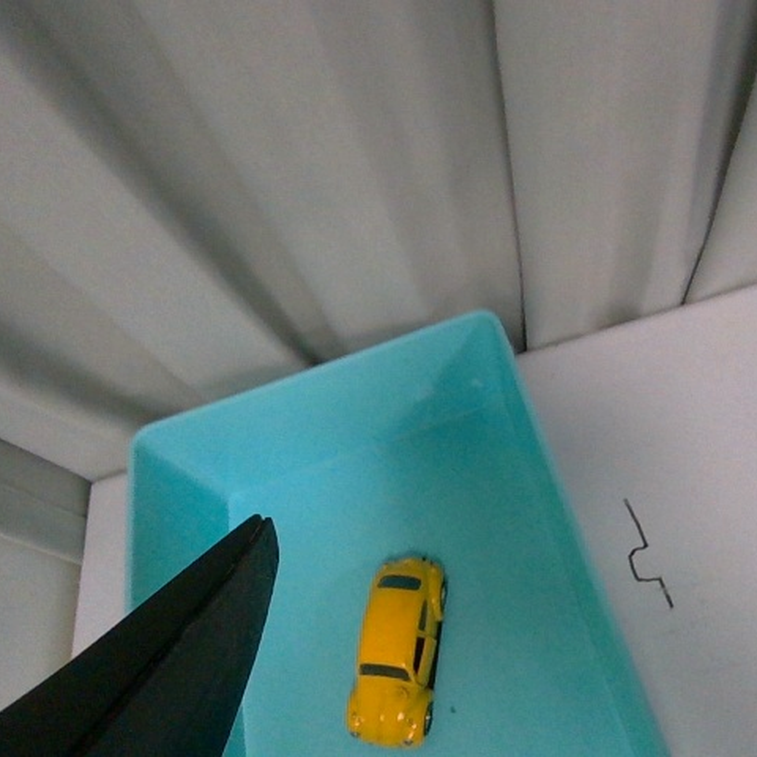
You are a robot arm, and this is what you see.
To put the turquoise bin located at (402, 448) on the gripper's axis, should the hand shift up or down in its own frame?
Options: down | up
down
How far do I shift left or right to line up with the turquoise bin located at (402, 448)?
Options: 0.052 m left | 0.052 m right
0.052 m left
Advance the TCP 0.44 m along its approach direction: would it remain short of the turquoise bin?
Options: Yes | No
No
